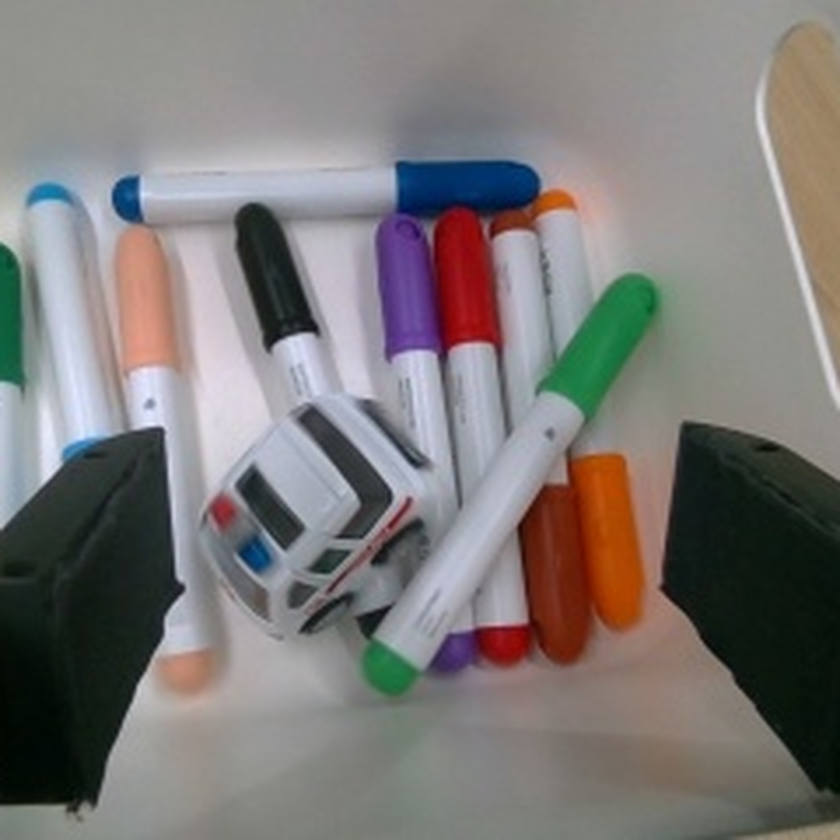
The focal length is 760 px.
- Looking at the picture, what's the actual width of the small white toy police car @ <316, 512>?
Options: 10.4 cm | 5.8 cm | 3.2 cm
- 5.8 cm
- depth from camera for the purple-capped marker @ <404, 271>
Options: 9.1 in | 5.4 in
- 9.1 in
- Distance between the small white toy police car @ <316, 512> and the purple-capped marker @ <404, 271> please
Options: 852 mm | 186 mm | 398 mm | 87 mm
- 87 mm
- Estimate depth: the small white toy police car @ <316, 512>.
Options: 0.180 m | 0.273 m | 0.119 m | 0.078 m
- 0.180 m
